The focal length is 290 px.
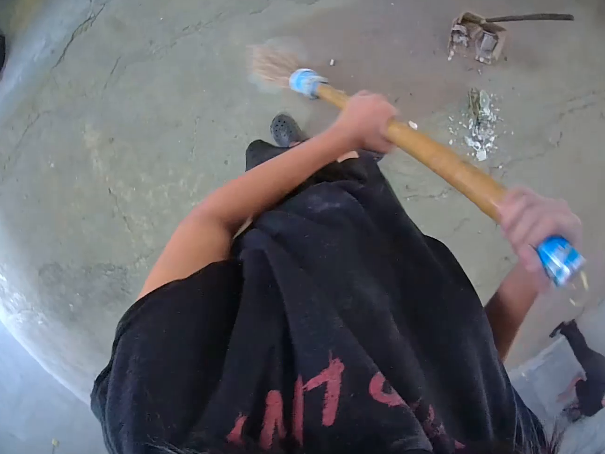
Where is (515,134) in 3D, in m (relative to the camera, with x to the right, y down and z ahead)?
(1.136, -0.484, 1.169)

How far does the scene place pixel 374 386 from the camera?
5.13 inches

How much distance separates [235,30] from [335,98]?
2.536 ft

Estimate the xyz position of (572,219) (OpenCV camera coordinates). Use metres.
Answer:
(0.223, -0.004, 0.158)

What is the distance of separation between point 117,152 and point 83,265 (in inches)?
28.04

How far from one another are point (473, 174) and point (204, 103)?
1124 mm

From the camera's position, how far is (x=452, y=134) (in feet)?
3.891

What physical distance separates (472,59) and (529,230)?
4.239 feet

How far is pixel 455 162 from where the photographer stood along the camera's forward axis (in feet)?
0.880

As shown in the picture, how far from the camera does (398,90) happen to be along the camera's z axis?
1.096 meters

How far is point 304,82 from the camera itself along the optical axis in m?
0.594

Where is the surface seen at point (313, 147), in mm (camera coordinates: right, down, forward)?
(13, -98, 348)

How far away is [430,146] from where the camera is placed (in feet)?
0.985

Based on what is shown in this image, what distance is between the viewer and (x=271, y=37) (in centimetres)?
96.2

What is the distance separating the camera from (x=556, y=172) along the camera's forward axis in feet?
4.125

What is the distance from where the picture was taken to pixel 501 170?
1266mm
